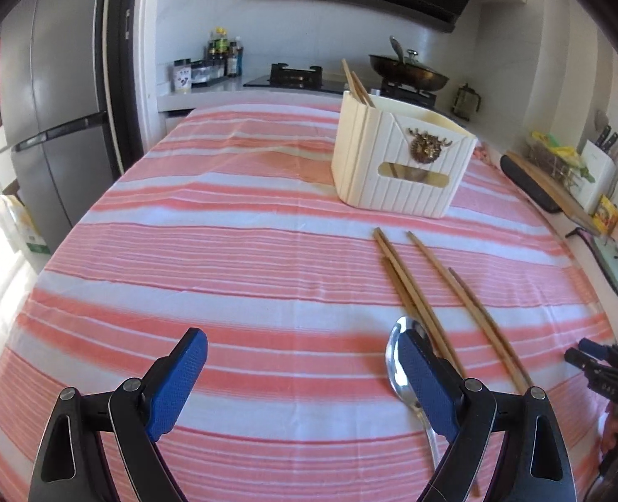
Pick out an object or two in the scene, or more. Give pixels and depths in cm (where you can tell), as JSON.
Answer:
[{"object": "utensil holder", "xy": [403, 165], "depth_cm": 26.7}, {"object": "spoon", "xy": [393, 362]}, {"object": "table", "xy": [220, 252], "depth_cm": 22.7}]

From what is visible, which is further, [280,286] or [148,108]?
[148,108]

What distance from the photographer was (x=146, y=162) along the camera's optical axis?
1.180 ft

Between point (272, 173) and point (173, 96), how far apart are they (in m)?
0.546

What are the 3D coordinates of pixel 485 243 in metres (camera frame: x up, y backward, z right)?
(0.013, -0.297, 0.247)

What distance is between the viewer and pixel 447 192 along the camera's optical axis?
0.289m

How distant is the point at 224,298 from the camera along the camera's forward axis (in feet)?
0.629

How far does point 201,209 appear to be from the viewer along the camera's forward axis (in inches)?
10.63

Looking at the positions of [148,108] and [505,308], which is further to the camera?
[148,108]

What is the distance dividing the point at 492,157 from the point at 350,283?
2.362 ft

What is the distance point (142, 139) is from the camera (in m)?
0.595

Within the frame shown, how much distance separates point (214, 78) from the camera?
74.6 centimetres

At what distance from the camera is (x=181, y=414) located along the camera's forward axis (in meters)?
0.122

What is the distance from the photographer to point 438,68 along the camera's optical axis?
0.921 m

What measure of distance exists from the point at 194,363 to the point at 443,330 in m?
0.189

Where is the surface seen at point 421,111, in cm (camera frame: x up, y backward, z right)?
(21.5, -32.5, 17.2)

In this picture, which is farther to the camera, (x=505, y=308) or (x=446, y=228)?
(x=446, y=228)

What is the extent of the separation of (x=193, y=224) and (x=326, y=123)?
44.4 cm
